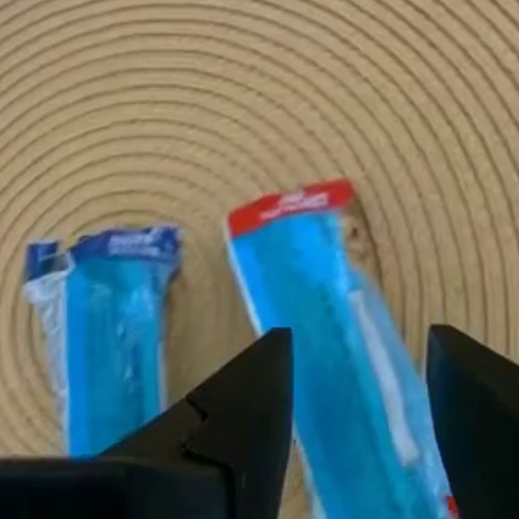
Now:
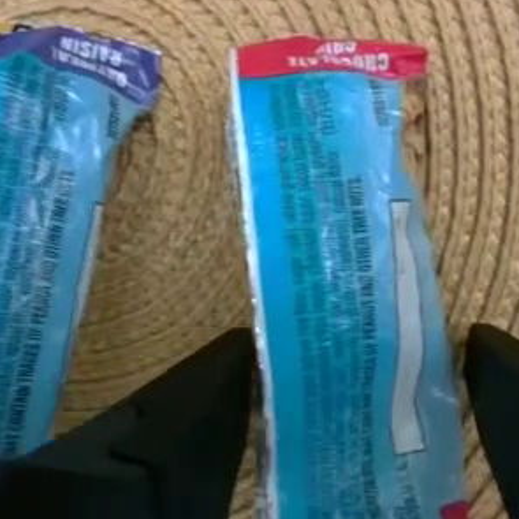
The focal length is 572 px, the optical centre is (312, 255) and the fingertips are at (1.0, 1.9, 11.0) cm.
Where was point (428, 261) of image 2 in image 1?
[390, 325]
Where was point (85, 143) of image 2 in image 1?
[141, 303]
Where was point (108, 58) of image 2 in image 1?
[143, 241]
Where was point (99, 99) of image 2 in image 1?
[144, 271]
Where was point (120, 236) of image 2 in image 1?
[179, 359]
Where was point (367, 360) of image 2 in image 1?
[360, 401]
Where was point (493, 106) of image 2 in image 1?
[411, 203]
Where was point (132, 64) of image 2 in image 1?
[160, 239]
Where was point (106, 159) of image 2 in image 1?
[157, 310]
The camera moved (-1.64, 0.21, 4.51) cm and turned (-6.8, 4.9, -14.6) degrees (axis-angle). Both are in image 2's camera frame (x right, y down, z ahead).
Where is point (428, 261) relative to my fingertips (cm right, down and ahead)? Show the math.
In image 1: (390, 325)
Lens distortion: small
With the camera's turn undone = (390, 325) rotated by (6.8, -4.9, 14.6) degrees = (329, 268)
Parallax in x = 329 - 428 = -99 px
Pixels from centre = 329 - 312 = 17 px
Depth = (focal length × move right - pixels from centre × move ahead) / parallax = (572 × (-1.64) - 17 × 4.51) / (-99) = (-938.08 - 76.67) / (-99) = -1014.75 / (-99) = 10.2 cm
Right of the camera = (x - centre x) × depth / focal length = (428 - 312) × 10.2 / 572 = 2.1 cm
Down from the camera = (y - centre y) × depth / focal length = (261 - 255) × 10.2 / 572 = 0.1 cm
Offset = (right, down, depth) - fingertips = (2.1, 0.1, 10.2) - (1.0, 1.9, 11.0) = (1.1, -1.8, -0.8) cm
Between the fingers? no
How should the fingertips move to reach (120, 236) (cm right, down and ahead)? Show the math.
In image 1: (179, 359)
Lens distortion: small
With the camera's turn undone = (179, 359) rotated by (6.8, -4.9, 14.6) degrees = (115, 249)
Parallax in y = 249 - 236 = 13 px
Pixels from centre = 249 - 255 = -6 px
Depth = (focal length × move down - pixels from centre × move ahead) / parallax = (572 × 0.21 - (-6) × 4.51) / 13 = (120.12 - (-27.06)) / 13 = 147.18 / 13 = 11.3 cm
Right of the camera = (x - centre x) × depth / focal length = (120 - 312) × 11.3 / 572 = -3.8 cm
Down from the camera = (y - centre y) × depth / focal length = (236 - 255) × 11.3 / 572 = -0.4 cm
Offset = (right, down, depth) - fingertips = (-3.8, -0.4, 11.3) - (1.0, 1.9, 11.0) = (-4.8, -2.3, 0.3) cm
Between the fingers? no
